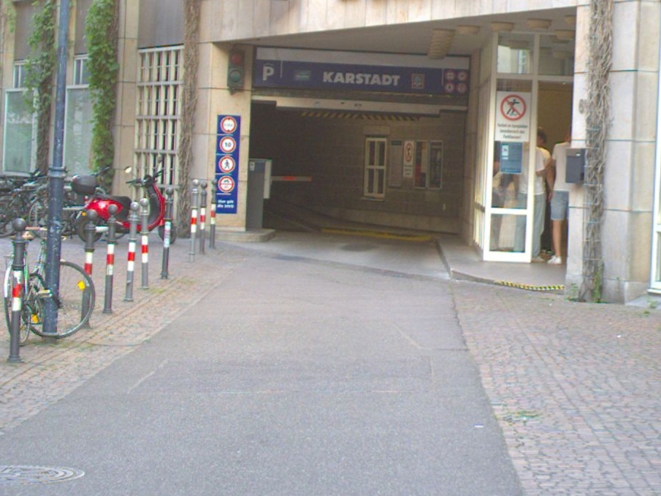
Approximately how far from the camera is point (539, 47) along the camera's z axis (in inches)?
1317

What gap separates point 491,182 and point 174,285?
13222 mm

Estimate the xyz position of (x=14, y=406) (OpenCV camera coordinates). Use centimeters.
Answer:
(-199, 99, 1594)

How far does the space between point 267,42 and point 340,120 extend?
399 inches

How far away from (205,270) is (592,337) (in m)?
11.2

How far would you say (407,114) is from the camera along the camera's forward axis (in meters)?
42.2

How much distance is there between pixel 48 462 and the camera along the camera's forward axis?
41.6ft

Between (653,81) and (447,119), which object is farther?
(447,119)

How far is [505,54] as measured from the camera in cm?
3852

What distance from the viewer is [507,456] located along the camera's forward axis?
1290 cm

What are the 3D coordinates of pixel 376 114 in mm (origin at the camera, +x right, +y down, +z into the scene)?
(777, -2244, 42232)

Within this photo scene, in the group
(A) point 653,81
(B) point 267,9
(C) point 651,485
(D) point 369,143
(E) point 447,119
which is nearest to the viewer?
(C) point 651,485

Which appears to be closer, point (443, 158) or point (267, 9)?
point (267, 9)

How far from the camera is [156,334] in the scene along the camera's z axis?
22562 millimetres

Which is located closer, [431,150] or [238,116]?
[238,116]

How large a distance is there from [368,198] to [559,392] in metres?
33.1

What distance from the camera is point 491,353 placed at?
1953 cm

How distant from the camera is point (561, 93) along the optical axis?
33464 millimetres

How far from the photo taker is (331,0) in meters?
36.6

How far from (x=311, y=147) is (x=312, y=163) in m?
0.40

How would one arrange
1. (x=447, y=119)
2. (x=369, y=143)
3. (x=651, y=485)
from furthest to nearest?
(x=369, y=143), (x=447, y=119), (x=651, y=485)

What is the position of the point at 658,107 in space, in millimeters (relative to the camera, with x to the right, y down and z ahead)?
(3491, -1486, 26548)

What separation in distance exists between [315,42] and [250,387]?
2362cm
